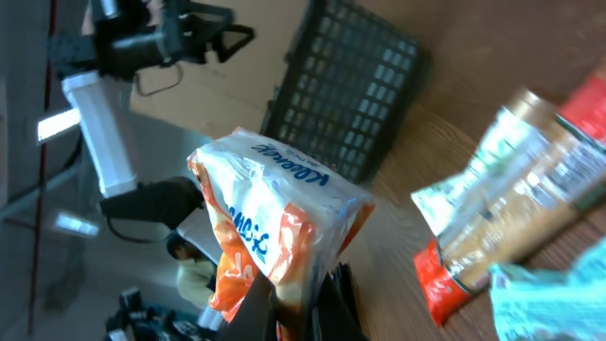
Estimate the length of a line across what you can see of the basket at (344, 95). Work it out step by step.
Real span: about 27.4 cm
Edge pixels: (286, 61), (403, 115)
Apparent span = sqrt((403 - 286)^2 + (115 - 61)^2) = 129 px
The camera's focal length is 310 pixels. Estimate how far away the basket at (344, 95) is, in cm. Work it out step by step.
Depth = focal length * real span / apparent span = 310 * 27.4 / 129 = 65.8 cm
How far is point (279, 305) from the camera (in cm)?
7.6
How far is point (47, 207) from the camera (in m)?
3.358
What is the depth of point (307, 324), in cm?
7.5
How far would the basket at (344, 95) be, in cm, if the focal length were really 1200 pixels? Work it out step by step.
Depth = focal length * real span / apparent span = 1200 * 27.4 / 129 = 254.9 cm
